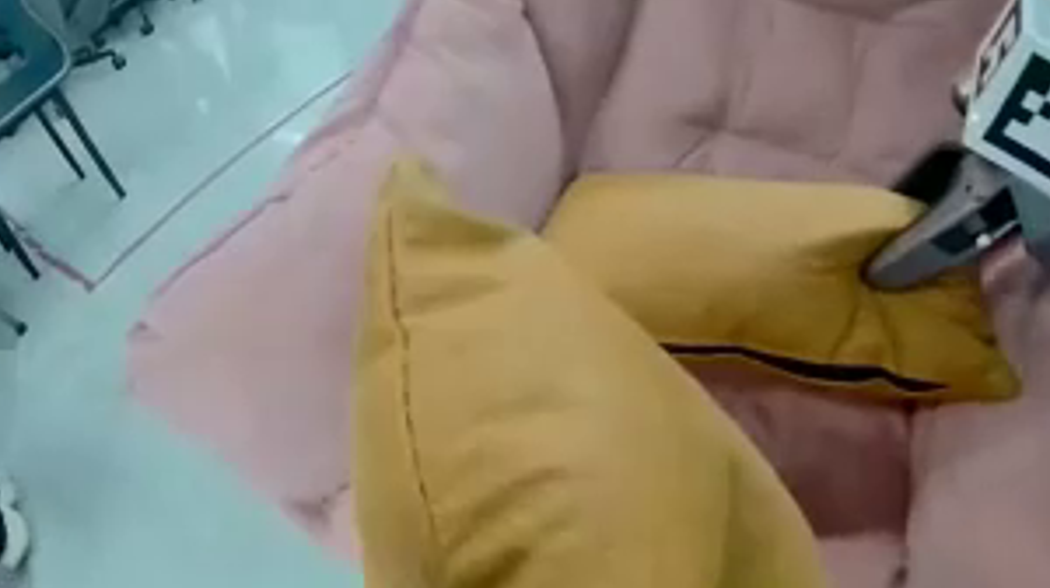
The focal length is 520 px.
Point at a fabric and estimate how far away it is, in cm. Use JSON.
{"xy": [733, 267], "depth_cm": 34.2}
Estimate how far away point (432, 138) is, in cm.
35.2
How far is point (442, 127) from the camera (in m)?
0.358
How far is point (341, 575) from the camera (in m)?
0.724
